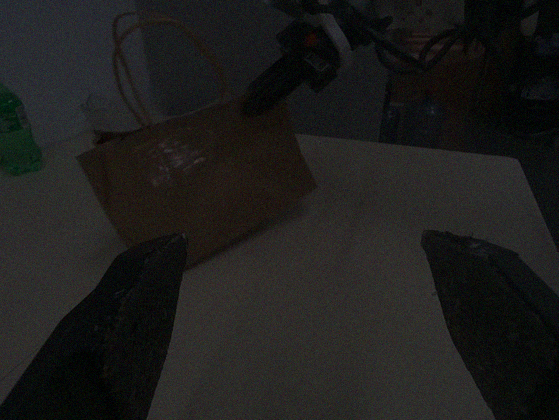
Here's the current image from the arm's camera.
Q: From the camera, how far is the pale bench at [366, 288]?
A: It's about 307 mm away.
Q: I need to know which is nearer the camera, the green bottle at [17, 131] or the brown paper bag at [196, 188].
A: It looks like the brown paper bag is nearer.
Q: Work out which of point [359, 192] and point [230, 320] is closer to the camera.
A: Point [230, 320] is the nearer one.
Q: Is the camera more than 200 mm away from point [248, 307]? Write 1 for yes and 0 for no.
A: 1
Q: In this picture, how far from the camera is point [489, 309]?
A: It's 72 mm away.
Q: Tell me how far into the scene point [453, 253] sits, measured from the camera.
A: 85 mm, roughly.
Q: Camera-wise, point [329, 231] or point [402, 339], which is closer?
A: Point [402, 339], it seems.
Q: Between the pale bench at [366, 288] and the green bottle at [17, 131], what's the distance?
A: Approximately 541 mm.
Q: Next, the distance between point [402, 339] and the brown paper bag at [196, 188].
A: Looks like 223 mm.
